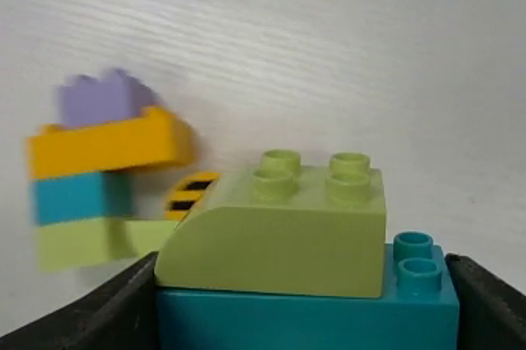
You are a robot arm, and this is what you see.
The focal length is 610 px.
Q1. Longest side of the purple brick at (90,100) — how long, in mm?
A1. 39 mm

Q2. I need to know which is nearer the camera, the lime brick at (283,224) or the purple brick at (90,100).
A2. the lime brick

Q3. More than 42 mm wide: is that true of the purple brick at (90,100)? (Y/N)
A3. N

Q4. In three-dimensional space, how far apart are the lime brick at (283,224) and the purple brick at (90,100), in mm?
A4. 163 mm

